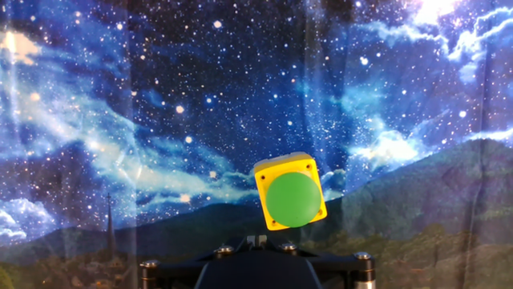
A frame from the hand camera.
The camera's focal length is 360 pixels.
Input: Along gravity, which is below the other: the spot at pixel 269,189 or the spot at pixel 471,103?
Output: The spot at pixel 471,103
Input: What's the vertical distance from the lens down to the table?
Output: 44.1 centimetres
